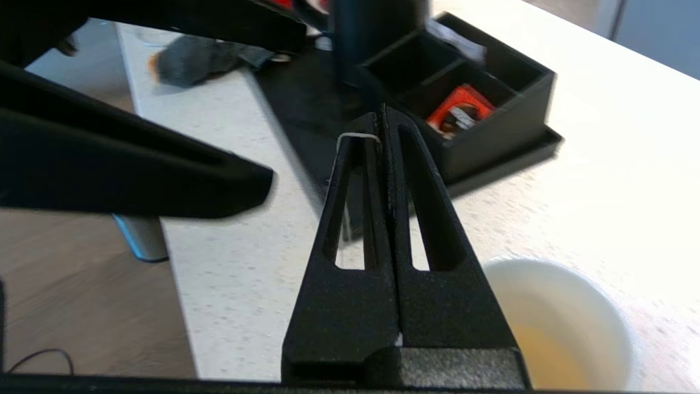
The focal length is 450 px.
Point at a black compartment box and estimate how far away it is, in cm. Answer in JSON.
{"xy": [511, 84], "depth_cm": 43.2}
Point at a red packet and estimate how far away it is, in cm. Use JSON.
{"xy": [464, 108], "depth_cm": 43.8}
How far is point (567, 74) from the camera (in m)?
0.544
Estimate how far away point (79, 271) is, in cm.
147.6
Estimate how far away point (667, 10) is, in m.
1.385
